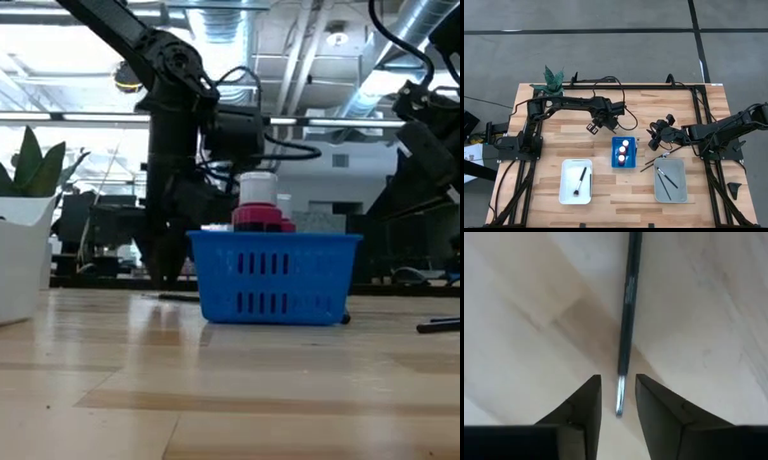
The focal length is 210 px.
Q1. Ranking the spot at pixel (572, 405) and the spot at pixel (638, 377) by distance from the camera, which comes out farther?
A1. The more distant is the spot at pixel (638, 377).

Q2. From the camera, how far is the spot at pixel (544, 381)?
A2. The spot at pixel (544, 381) sits about 12.8 cm away.

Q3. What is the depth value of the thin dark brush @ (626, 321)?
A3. It's about 10.2 cm away.

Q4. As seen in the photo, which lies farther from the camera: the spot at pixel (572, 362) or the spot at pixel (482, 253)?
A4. I'd go with the spot at pixel (572, 362).

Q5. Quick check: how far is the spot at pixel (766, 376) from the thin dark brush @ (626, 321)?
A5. My estimate is 8.0 cm.

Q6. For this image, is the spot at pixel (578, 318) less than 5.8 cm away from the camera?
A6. No

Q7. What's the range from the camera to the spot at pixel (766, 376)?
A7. Roughly 11.3 cm from the viewpoint.

